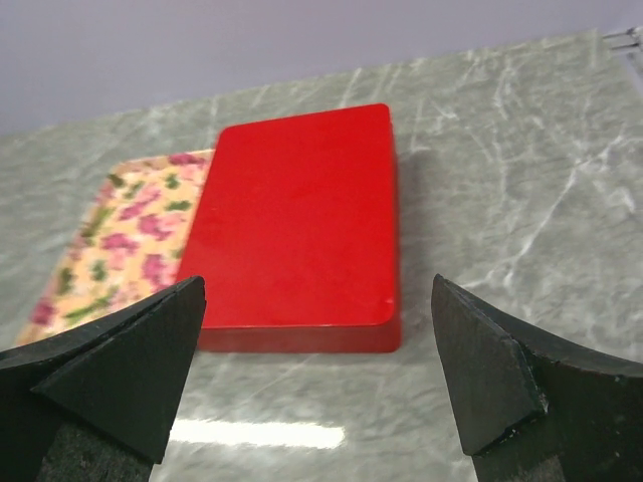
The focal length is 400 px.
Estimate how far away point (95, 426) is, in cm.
8.3
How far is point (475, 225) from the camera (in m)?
0.40
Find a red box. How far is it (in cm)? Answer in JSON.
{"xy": [291, 245], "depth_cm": 34.7}
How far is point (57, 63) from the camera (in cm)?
64.0
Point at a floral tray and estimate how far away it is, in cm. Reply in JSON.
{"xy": [122, 258], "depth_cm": 48.0}
